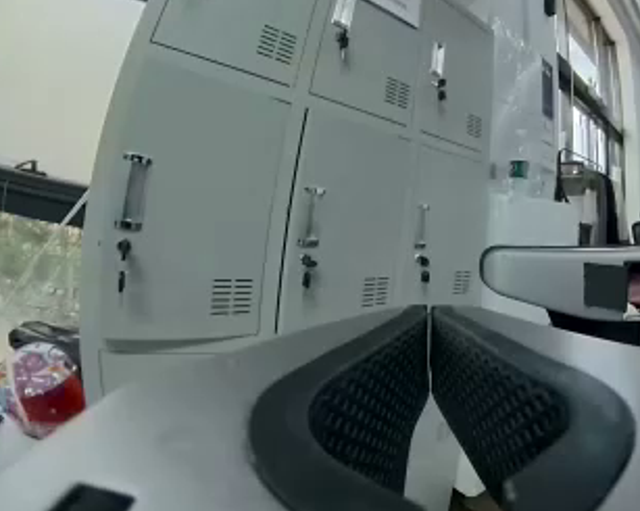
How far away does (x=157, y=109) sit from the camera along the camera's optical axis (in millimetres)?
444

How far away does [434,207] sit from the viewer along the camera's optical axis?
28.80 inches

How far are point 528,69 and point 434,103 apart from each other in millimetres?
650

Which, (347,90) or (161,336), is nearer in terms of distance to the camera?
(161,336)

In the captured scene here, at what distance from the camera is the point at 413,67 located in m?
0.635

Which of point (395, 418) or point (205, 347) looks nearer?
point (395, 418)

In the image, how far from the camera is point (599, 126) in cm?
294.7

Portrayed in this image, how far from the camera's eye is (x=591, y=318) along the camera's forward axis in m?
0.112

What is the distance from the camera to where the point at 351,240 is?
0.644 m

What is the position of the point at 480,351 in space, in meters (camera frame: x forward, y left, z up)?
(0.085, -0.043, -0.030)

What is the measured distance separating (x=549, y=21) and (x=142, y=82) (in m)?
2.886

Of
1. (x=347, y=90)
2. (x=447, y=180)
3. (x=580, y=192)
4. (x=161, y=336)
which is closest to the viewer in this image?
(x=161, y=336)

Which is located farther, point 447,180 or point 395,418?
point 447,180

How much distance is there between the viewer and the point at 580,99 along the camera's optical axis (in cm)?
258.7

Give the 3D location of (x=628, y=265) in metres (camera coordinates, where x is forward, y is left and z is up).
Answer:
(0.096, -0.126, -0.015)

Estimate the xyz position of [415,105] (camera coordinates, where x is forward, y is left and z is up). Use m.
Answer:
(0.658, -0.215, 0.348)

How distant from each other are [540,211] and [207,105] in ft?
3.251

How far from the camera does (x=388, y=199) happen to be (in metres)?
0.666

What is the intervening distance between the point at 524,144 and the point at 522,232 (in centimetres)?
31.8

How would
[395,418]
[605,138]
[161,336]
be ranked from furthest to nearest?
1. [605,138]
2. [161,336]
3. [395,418]

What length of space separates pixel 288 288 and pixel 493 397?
0.533 metres

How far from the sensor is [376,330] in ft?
0.325

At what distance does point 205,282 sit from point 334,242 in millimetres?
240
